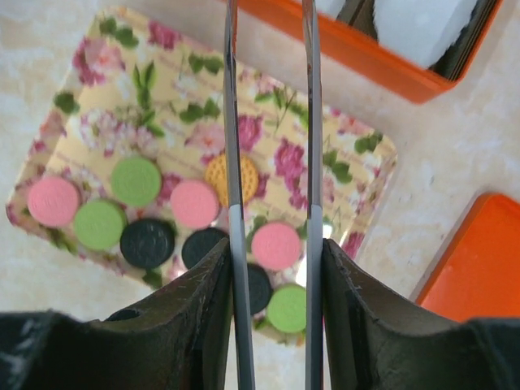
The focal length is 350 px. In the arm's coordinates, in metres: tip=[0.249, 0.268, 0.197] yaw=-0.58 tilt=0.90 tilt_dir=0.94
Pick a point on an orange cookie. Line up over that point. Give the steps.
Orange cookie: pixel (216, 171)
Spot straight below the gripper: (269, 226)
Gap right in the picture ≈ -0.047 m
Gap up in the picture ≈ 0.048 m
Picture right, in the arm's axes = (cos(yaw), sin(yaw)) = (cos(-0.58), sin(-0.58)) = (0.836, -0.548)
Picture up, in the arm's axes = (-sin(yaw), cos(yaw)) = (0.548, 0.836)
Move = gap right × picture right + gap up × picture up = -0.047 × (0.836, -0.548) + 0.048 × (0.548, 0.836) = (-0.013, 0.066) m
Target = tip + move = (0.249, 0.268) + (-0.013, 0.066) = (0.236, 0.334) m
Distance to move = √((-0.013)² + 0.066²) = 0.067 m
Lined up before moving (within 0.02 m)? 0.067 ≥ 0.02, so no
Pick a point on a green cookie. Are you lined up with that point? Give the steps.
Green cookie: pixel (137, 179)
Spot straight below the gripper: (269, 226)
Gap right in the picture ≈ -0.117 m
Gap up in the picture ≈ 0.040 m
Picture right, in the arm's axes = (cos(yaw), sin(yaw)) = (cos(-0.58), sin(-0.58)) = (0.836, -0.548)
Picture up, in the arm's axes = (-sin(yaw), cos(yaw)) = (0.548, 0.836)
Move = gap right × picture right + gap up × picture up = -0.117 × (0.836, -0.548) + 0.040 × (0.548, 0.836) = (-0.076, 0.098) m
Target = tip + move = (0.249, 0.268) + (-0.076, 0.098) = (0.173, 0.366) m
Distance to move = √((-0.076)² + 0.098²) = 0.124 m
Lined up (within 0.02 m)? 0.124 ≥ 0.02, so no
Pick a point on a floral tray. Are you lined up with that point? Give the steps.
Floral tray: pixel (137, 101)
Spot straight below the gripper: (269, 226)
Gap right in the picture ≈ -0.121 m
Gap up in the picture ≈ 0.111 m
Picture right, in the arm's axes = (cos(yaw), sin(yaw)) = (cos(-0.58), sin(-0.58)) = (0.836, -0.548)
Picture up, in the arm's axes = (-sin(yaw), cos(yaw)) = (0.548, 0.836)
Move = gap right × picture right + gap up × picture up = -0.121 × (0.836, -0.548) + 0.111 × (0.548, 0.836) = (-0.040, 0.159) m
Target = tip + move = (0.249, 0.268) + (-0.040, 0.159) = (0.209, 0.427) m
Distance to move = √((-0.040)² + 0.159²) = 0.164 m
Lined up (within 0.02 m)? 0.164 ≥ 0.02, so no
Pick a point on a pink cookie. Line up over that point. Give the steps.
Pink cookie: pixel (53, 199)
Spot straight below the gripper: (269, 226)
Gap right in the picture ≈ -0.191 m
Gap up in the picture ≈ 0.022 m
Picture right, in the arm's axes = (cos(yaw), sin(yaw)) = (cos(-0.58), sin(-0.58)) = (0.836, -0.548)
Picture up, in the arm's axes = (-sin(yaw), cos(yaw)) = (0.548, 0.836)
Move = gap right × picture right + gap up × picture up = -0.191 × (0.836, -0.548) + 0.022 × (0.548, 0.836) = (-0.148, 0.123) m
Target = tip + move = (0.249, 0.268) + (-0.148, 0.123) = (0.101, 0.391) m
Distance to move = √((-0.148)² + 0.123²) = 0.192 m
Lined up before moving (within 0.02 m)? 0.192 ≥ 0.02, so no
